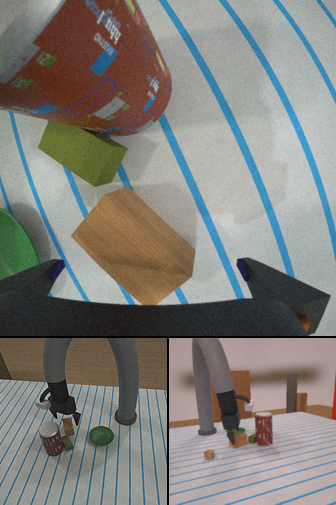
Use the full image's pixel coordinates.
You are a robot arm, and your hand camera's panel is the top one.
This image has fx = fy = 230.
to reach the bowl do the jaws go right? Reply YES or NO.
NO

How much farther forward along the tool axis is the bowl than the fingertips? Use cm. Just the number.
6

